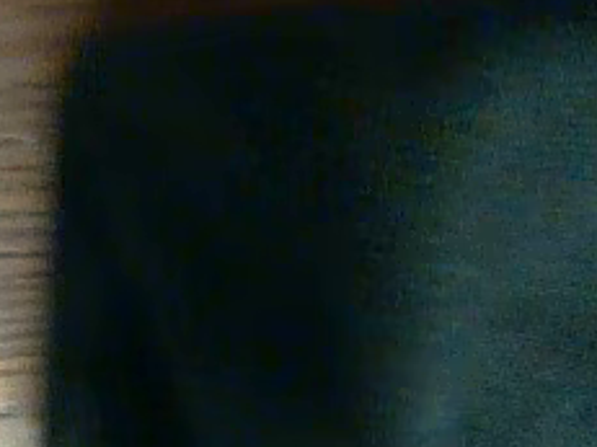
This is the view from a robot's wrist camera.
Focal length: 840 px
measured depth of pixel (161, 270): 7.8 centimetres
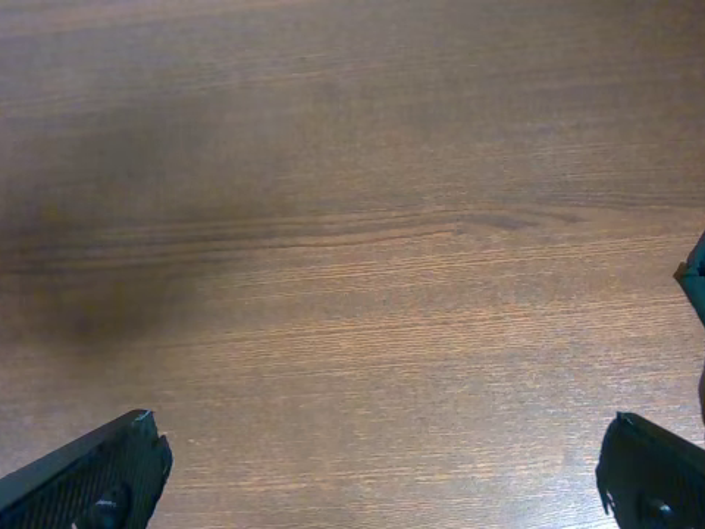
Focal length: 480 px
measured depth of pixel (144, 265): 40.4 centimetres
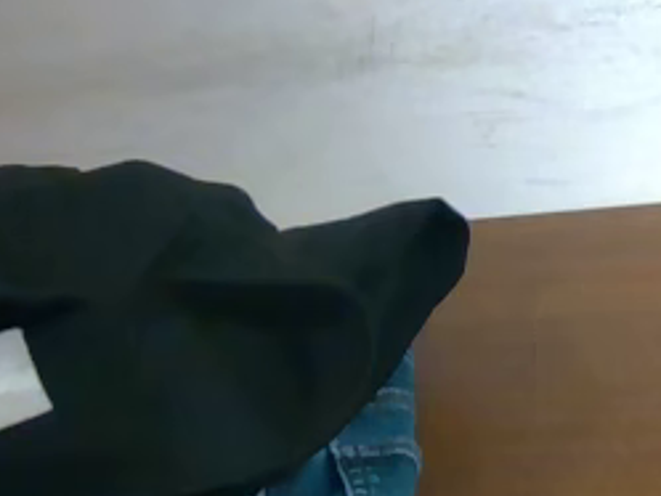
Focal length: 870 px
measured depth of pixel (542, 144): 59.3 centimetres
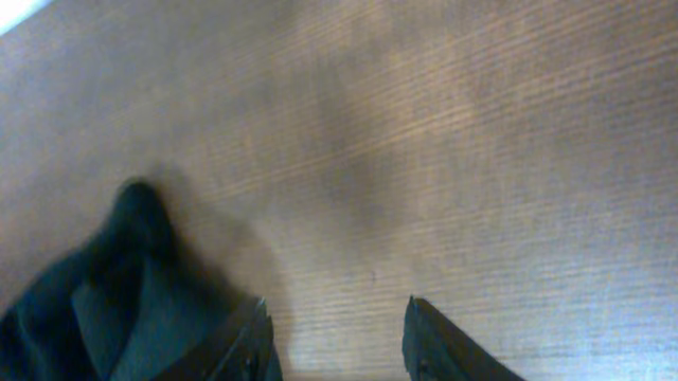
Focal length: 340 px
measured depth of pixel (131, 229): 18.0 centimetres
